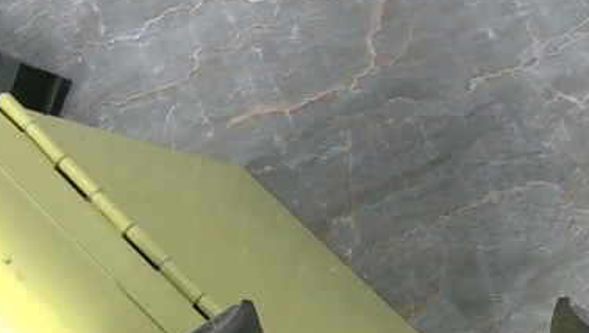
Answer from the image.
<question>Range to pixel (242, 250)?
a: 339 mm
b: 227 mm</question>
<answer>b</answer>
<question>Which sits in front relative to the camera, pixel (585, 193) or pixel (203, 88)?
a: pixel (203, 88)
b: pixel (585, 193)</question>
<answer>b</answer>
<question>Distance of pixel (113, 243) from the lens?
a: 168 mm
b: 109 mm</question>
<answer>a</answer>
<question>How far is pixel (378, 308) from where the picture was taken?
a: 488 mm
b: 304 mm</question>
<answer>b</answer>
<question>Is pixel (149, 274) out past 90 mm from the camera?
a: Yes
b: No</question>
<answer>a</answer>
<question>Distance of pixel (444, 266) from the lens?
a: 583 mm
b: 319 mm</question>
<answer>b</answer>
